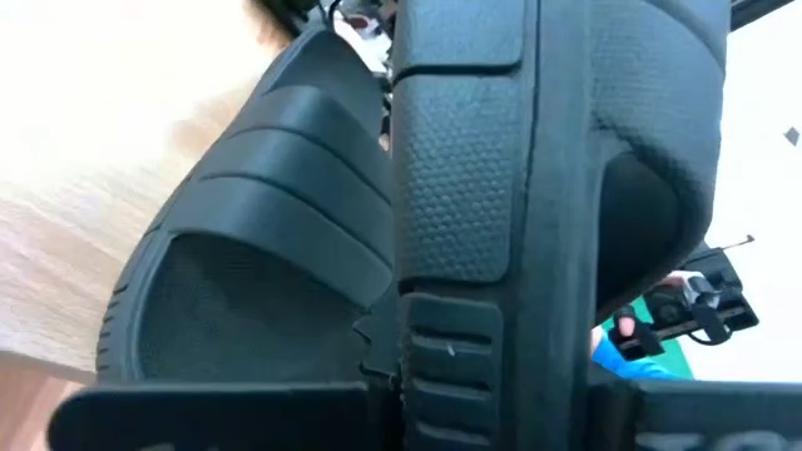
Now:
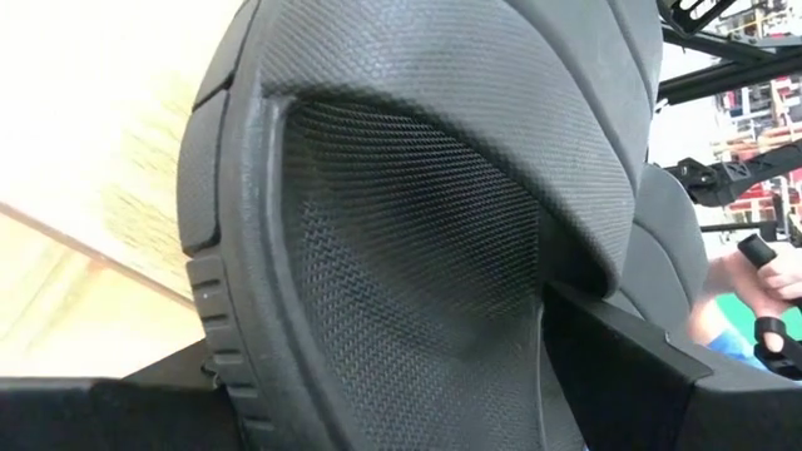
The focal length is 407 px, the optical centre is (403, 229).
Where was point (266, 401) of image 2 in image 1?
on the gripper
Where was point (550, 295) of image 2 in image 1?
on the gripper
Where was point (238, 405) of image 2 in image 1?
on the gripper
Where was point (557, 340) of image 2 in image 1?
on the gripper
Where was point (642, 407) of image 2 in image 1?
on the gripper
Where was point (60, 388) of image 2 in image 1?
on the gripper
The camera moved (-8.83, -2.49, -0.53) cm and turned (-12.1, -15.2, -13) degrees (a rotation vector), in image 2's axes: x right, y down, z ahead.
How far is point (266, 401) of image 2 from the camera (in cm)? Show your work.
Match in image 1: it moves with the camera, so can't triangulate
Depth by eye ≈ 5.7 cm
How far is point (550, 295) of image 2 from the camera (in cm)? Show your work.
Match in image 1: it moves with the camera, so can't triangulate
Depth by eye ≈ 9.8 cm
